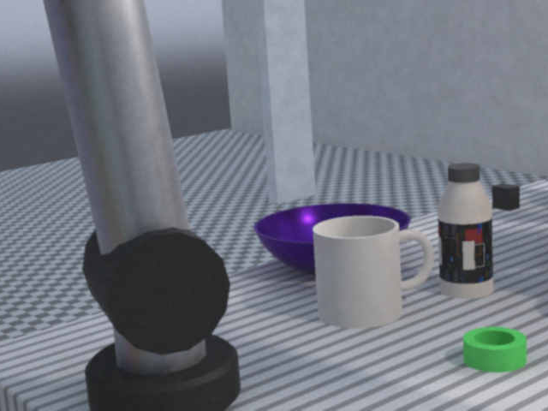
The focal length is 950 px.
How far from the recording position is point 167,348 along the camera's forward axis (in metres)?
0.681

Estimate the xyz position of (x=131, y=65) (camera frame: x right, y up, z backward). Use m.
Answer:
(-0.097, 0.096, -0.647)

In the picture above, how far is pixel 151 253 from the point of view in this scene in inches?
26.09

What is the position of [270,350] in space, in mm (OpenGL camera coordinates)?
(-3, -125, -822)

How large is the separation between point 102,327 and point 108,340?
3.7cm

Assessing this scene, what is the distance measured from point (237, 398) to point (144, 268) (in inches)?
5.53

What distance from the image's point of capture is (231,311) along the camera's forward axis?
3.041 ft

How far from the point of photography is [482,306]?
2.929 ft

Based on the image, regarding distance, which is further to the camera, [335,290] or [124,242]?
[335,290]

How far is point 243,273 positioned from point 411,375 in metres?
0.328

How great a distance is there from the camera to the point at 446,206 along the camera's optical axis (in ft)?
2.977

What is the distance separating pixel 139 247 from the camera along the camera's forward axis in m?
0.659

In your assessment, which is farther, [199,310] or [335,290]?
[335,290]

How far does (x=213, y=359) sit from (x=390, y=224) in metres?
0.251

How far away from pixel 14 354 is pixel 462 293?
16.66 inches

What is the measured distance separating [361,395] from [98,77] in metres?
0.307

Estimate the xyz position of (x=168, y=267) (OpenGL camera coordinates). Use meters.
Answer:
(-0.075, -0.044, -0.669)

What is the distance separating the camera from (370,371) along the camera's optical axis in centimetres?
76.6

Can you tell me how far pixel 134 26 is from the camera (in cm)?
64.7

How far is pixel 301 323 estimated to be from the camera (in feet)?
2.894
